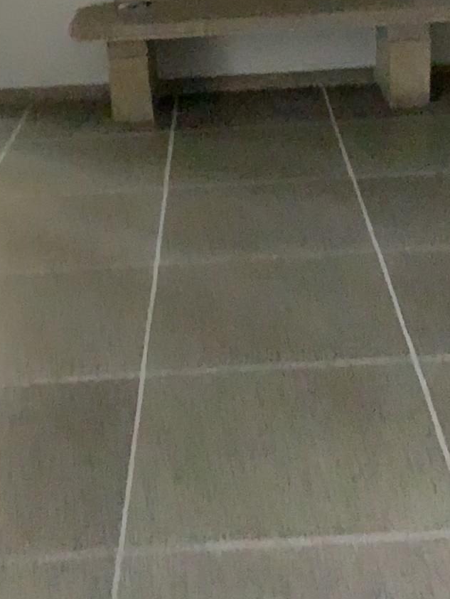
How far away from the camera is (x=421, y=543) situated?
7.38 ft

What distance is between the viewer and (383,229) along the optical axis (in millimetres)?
3656

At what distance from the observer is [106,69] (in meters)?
4.89

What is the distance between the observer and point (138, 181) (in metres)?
4.16

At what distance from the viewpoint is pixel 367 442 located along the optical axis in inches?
101

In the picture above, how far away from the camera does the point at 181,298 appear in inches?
129

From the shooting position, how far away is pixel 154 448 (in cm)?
260

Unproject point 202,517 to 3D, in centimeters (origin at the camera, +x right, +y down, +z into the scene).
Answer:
(-4, 43, 236)

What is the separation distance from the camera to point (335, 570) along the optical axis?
2.20 metres

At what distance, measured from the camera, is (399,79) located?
15.1 ft
